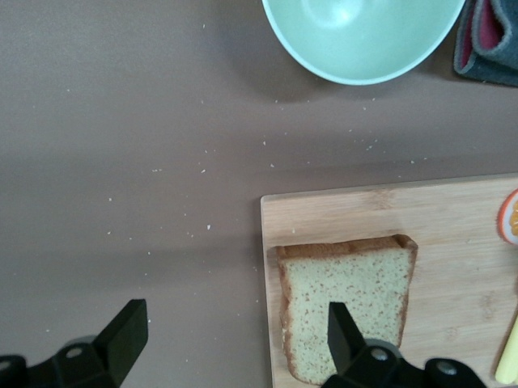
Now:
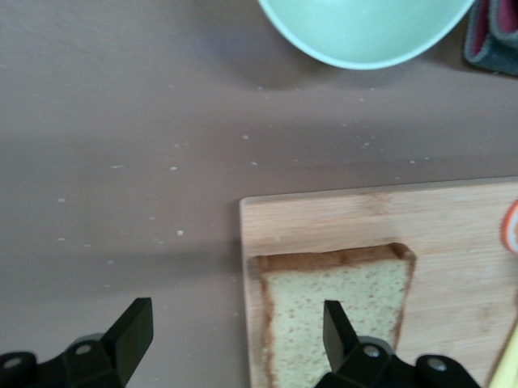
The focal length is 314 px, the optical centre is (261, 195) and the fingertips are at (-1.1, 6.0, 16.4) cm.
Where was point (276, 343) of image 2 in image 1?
[294, 324]
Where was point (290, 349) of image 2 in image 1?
[306, 330]
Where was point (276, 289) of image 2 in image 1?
[293, 275]
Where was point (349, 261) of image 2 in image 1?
[357, 250]
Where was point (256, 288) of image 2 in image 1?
[276, 276]
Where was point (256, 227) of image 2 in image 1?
[274, 221]
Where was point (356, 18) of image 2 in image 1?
[356, 40]
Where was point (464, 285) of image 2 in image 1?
[466, 274]
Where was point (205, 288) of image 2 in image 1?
[230, 276]
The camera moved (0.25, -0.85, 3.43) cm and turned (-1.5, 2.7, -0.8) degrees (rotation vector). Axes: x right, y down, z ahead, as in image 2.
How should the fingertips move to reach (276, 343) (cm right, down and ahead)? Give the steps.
In image 1: (294, 324)
Lens distortion: small
Without the rotation = (294, 324) rotated by (1.5, -2.7, 0.8) degrees = (277, 314)
Shift in y = 314 - 343 = -29 px
Pixels from centre = 314 - 195 = 119 px
Depth = (focal length * move down - pixels from centre * move ahead) / shift = (314 * (-0.85) - 119 * 3.43) / (-29) = (-266.9 - 408.17) / (-29) = -675.07 / (-29) = 23.3 cm
Right of the camera = (x - centre x) * depth / focal length = (276 - 261) * 23.3 / 314 = 1.1 cm
Down from the camera = (y - centre y) * depth / focal length = (343 - 195) * 23.3 / 314 = 11.0 cm
From the fingertips = (right, down, depth) - fingertips = (1.1, 11.0, 23.3) - (-1.1, 6.0, 16.4) = (2.2, 5.0, 6.9) cm
Between the fingers? no
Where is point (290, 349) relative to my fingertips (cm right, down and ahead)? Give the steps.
In image 1: (306, 330)
Lens distortion: small
Without the rotation = (306, 330) rotated by (1.5, -2.7, 0.8) degrees = (289, 320)
Shift in y = 320 - 349 = -29 px
Pixels from centre = 320 - 195 = 125 px
Depth = (focal length * move down - pixels from centre * move ahead) / shift = (314 * (-0.85) - 125 * 3.43) / (-29) = (-266.9 - 428.75) / (-29) = -695.65 / (-29) = 24.0 cm
Right of the camera ~ 2.3 cm
Down from the camera ~ 11.9 cm
From the fingertips = (right, down, depth) - fingertips = (2.3, 11.9, 24.0) - (-1.1, 6.0, 16.4) = (3.4, 5.9, 7.6) cm
Between the fingers? no
